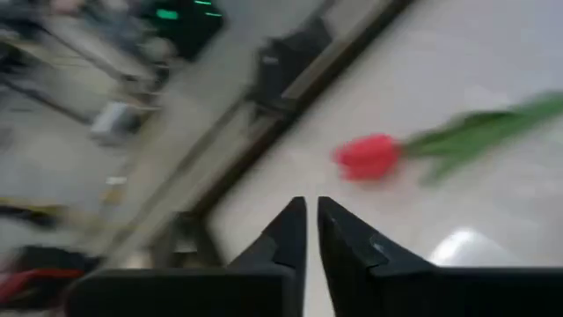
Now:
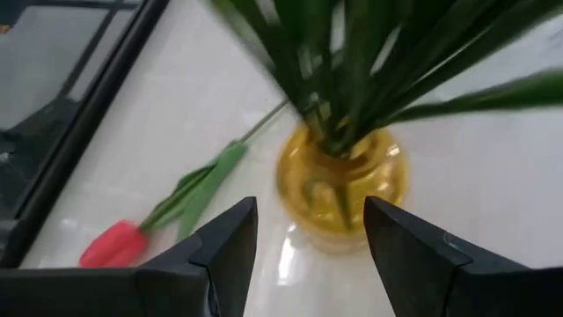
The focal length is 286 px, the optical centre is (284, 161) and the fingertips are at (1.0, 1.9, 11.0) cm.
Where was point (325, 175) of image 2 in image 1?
out of view
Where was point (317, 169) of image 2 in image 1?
out of view
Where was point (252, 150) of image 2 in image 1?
out of view
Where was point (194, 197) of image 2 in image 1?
[466, 140]
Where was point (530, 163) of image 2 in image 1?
out of view
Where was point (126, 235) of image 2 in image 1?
[380, 149]
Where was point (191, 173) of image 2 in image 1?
[474, 112]
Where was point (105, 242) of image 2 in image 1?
[358, 149]
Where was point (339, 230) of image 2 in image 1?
out of view
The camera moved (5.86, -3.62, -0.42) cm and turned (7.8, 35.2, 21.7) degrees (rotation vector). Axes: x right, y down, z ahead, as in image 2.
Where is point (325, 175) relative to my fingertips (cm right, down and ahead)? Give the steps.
In image 1: out of view, so can't triangulate
Estimated depth ≈ 11.7 cm
Right of the camera = (x − centre x) × depth / focal length = (325 − 284) × 11.7 / 286 = 1.7 cm
Down from the camera = (y − centre y) × depth / focal length = (175 − 161) × 11.7 / 286 = 0.6 cm
Offset = (right, down, depth) − fingertips = (1.7, 0.6, 11.7) − (1.0, 1.9, 11.0) = (0.7, -1.3, 0.7) cm
Between the fingers? maybe
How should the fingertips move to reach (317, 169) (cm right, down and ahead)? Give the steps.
In image 1: out of view, so can't triangulate
Estimated depth ≈ 11.7 cm
Right of the camera = (x − centre x) × depth / focal length = (317 − 284) × 11.7 / 286 = 1.3 cm
Down from the camera = (y − centre y) × depth / focal length = (169 − 161) × 11.7 / 286 = 0.3 cm
Offset = (right, down, depth) − fingertips = (1.3, 0.3, 11.7) − (1.0, 1.9, 11.0) = (0.3, -1.6, 0.7) cm
Between the fingers? maybe
